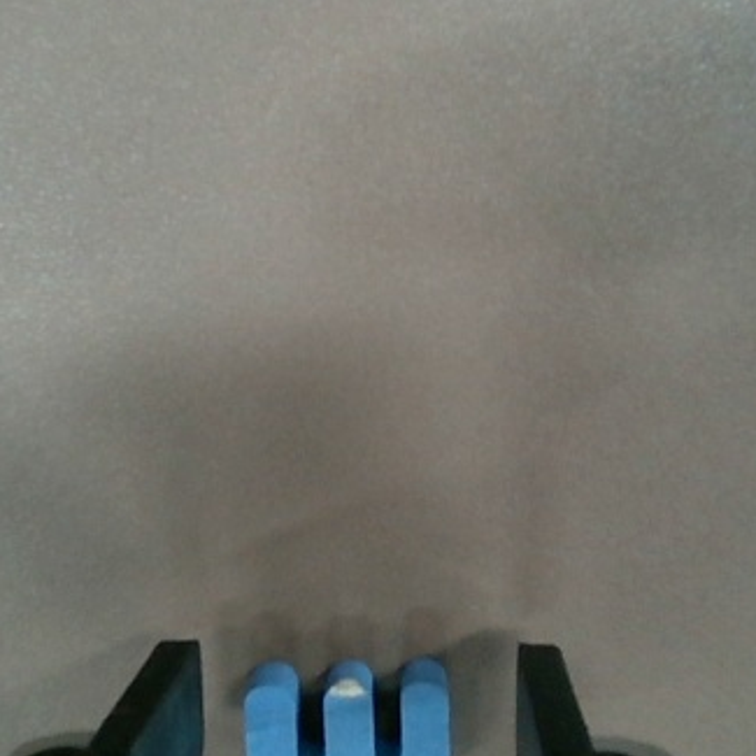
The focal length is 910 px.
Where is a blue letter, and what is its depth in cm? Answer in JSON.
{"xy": [347, 731], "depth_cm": 16.0}
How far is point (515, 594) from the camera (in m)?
0.16
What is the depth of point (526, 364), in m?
0.15
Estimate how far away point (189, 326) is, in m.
0.15
